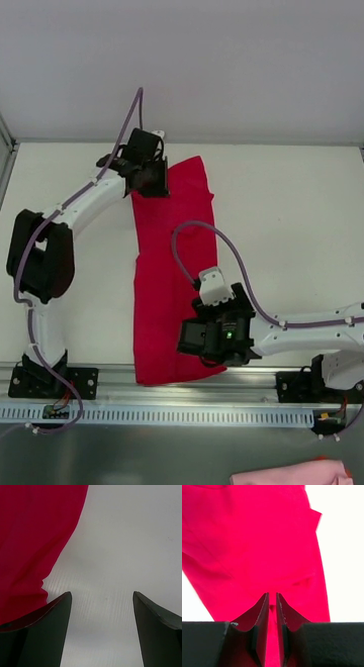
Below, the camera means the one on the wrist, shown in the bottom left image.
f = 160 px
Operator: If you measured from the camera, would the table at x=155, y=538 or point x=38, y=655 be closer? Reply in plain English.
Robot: Between the table at x=155, y=538 and point x=38, y=655, the one that comes first in depth is point x=38, y=655.
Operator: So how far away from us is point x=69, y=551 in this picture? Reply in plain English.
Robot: The z-distance from the camera to point x=69, y=551 is 23.2cm.
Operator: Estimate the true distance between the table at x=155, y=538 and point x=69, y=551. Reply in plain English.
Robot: The 3D distance between the table at x=155, y=538 and point x=69, y=551 comes to 16.9cm.
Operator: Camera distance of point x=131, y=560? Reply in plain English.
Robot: Point x=131, y=560 lies at roughly 26.9cm from the camera.
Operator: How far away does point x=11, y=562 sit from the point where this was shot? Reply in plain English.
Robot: The estimated depth of point x=11, y=562 from the camera is 19.8cm.
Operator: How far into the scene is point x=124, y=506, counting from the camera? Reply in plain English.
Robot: From the lens, point x=124, y=506 is about 27.5cm away.
